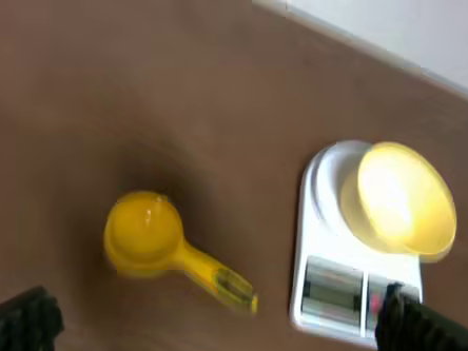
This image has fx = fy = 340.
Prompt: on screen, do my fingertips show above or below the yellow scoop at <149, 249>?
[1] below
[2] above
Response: 1

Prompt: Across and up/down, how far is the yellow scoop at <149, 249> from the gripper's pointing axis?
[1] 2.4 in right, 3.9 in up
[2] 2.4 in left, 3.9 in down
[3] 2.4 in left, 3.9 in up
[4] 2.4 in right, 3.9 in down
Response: 2

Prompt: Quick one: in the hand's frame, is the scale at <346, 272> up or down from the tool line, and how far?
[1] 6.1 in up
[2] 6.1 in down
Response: 2

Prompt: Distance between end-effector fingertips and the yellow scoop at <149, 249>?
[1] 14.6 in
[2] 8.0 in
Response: 2

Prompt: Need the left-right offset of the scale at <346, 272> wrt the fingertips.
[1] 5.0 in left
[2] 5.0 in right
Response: 2

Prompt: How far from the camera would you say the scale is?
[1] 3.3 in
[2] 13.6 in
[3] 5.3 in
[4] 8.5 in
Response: 2

